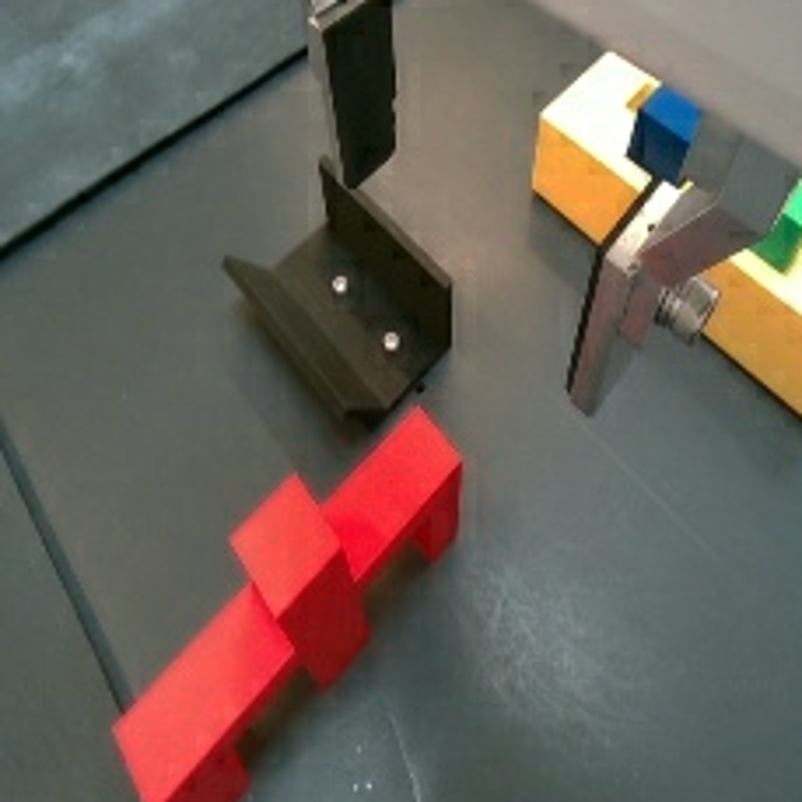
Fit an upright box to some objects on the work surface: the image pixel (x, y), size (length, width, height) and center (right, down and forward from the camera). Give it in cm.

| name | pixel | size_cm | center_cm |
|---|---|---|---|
| red block | [292, 558] | [3.3, 3.0, 10.0] | [-3.8, 6.3, 24.6] |
| black metal bracket | [358, 309] | [12.0, 8.8, 4.6] | [-4.0, -5.2, 34.6] |

